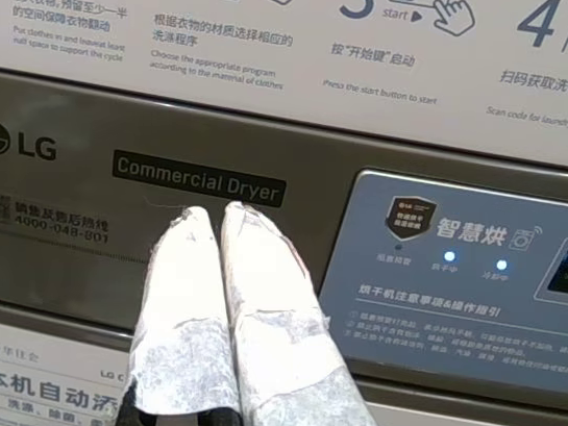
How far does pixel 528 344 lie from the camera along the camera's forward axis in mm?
348

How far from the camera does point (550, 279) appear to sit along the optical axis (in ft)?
1.074

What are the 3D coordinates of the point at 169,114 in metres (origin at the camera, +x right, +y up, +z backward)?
(-0.049, 0.042, -0.284)

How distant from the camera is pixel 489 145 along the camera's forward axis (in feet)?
0.959

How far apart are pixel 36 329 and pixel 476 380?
0.232 metres

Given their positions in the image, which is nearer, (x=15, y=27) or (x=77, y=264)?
(x=15, y=27)

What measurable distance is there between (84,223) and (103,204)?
0.59 inches

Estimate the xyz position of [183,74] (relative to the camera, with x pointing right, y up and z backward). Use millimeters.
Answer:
(-41, 56, -275)

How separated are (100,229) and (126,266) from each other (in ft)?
0.078

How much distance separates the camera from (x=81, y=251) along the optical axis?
323 mm

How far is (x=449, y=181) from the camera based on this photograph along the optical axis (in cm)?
30.2

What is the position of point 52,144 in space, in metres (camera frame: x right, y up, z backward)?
(-0.103, 0.031, -0.293)

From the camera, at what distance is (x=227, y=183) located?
30.0 centimetres

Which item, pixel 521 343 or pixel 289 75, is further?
pixel 521 343

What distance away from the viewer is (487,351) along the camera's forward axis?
0.350 metres

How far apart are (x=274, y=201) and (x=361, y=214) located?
0.038m

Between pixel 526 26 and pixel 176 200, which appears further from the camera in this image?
pixel 176 200

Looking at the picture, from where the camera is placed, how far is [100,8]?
261 mm

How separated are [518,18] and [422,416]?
21.0 cm

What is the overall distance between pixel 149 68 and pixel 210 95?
0.027m

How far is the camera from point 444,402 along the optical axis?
37.3cm
